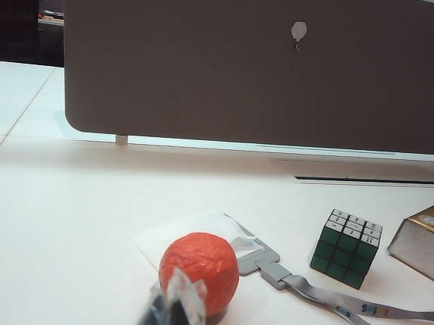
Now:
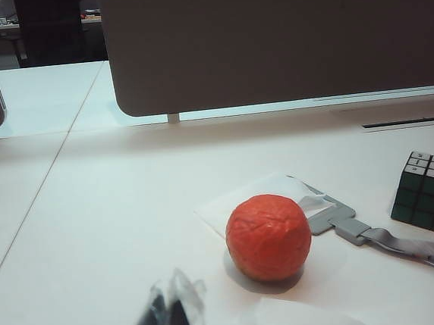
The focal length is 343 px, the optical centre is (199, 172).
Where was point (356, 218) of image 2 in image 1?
[280, 263]
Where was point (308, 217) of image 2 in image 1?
[238, 258]
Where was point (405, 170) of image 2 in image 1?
[326, 225]
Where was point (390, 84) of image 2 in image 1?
[322, 143]
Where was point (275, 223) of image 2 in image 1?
[209, 262]
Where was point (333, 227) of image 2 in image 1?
[259, 269]
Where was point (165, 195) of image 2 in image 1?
[102, 217]
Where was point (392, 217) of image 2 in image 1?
[311, 266]
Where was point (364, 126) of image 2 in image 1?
[296, 177]
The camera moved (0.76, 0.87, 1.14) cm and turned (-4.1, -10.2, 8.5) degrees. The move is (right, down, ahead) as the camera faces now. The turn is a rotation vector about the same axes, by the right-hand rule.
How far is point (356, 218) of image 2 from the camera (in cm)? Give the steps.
Match in image 1: (280, 263)
Lens distortion: small
With the camera's turn undone = (280, 263) rotated by (4.1, 10.2, -8.5) degrees = (358, 224)
Parallax in y = 224 - 218 = 6 px, too small to triangulate
Depth by eye ≈ 37.4 cm
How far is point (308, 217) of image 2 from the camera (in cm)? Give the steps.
Match in image 1: (238, 258)
Lens distortion: small
With the camera's turn undone = (238, 258) rotated by (4.1, 10.2, -8.5) degrees = (312, 224)
Parallax in y = 224 - 217 = 7 px, too small to triangulate
Depth by eye ≈ 37.4 cm
